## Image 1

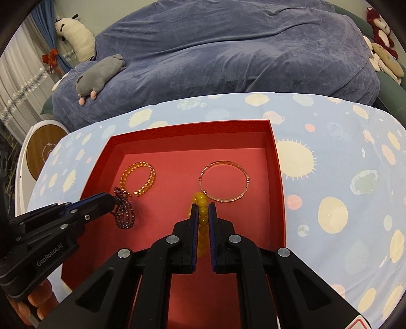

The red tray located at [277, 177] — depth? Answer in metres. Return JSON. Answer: {"estimate_m": 0.130}
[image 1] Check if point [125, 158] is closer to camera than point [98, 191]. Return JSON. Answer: {"estimate": false}
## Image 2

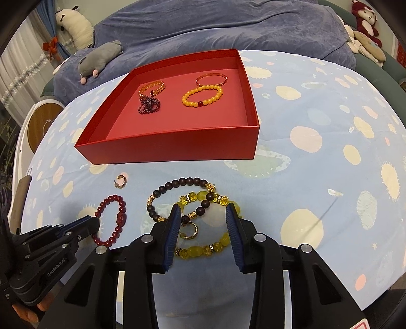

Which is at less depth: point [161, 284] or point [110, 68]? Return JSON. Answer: {"estimate": "point [161, 284]"}
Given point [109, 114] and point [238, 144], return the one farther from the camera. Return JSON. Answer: {"estimate": "point [109, 114]"}
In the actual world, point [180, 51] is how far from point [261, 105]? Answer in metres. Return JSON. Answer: {"estimate_m": 0.737}
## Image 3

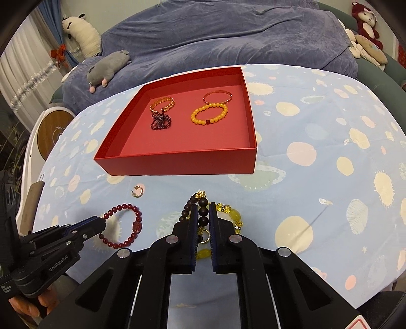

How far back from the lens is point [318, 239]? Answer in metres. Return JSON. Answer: {"estimate_m": 0.128}
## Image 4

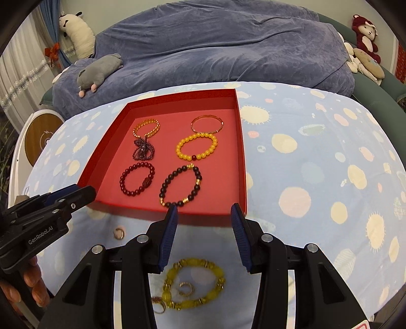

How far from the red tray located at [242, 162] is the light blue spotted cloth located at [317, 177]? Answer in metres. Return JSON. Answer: {"estimate_m": 0.130}
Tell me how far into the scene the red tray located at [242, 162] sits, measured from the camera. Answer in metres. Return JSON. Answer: {"estimate_m": 0.174}
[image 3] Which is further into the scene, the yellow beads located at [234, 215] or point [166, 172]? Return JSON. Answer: {"estimate": "point [166, 172]"}
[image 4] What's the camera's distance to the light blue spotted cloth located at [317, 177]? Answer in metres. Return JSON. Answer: {"estimate_m": 0.192}
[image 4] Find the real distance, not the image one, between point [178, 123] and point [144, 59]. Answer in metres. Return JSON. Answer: {"estimate_m": 1.108}
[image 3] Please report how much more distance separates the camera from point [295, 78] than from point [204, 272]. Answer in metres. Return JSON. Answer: {"estimate_m": 0.166}
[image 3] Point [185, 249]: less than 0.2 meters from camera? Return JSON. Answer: {"estimate": true}
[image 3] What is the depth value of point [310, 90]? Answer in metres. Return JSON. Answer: {"estimate_m": 0.268}
